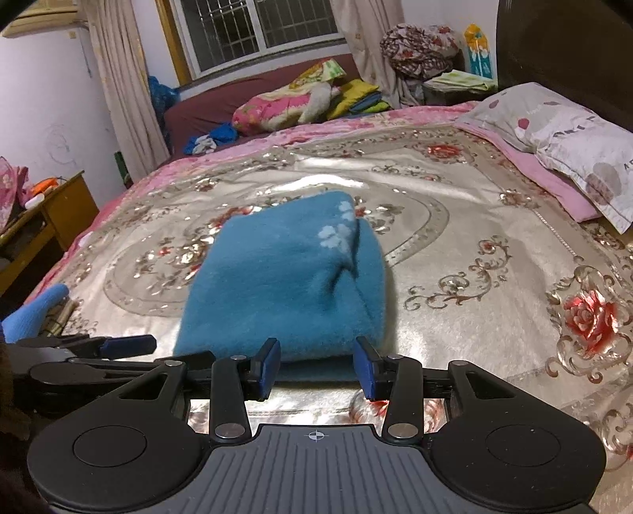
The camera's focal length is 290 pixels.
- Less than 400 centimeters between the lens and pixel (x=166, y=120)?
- Yes
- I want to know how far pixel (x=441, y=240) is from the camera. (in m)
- 0.396 meters
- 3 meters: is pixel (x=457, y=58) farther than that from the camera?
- No
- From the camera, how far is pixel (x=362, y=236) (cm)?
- 35.1 centimeters
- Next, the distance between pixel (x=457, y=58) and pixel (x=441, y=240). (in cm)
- 191.3 centimeters
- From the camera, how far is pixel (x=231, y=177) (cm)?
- 80.7 centimeters
